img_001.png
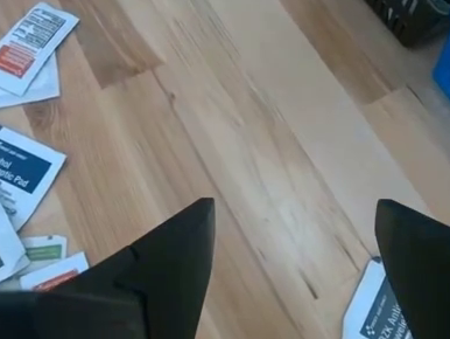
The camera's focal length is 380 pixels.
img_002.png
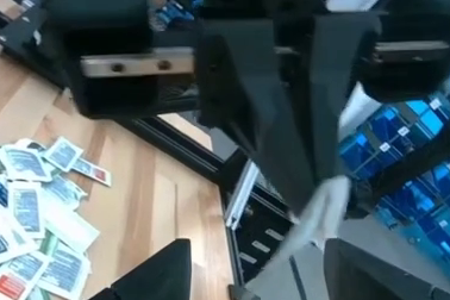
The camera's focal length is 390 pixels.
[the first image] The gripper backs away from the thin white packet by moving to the right.
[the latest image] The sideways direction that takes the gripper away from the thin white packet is right.
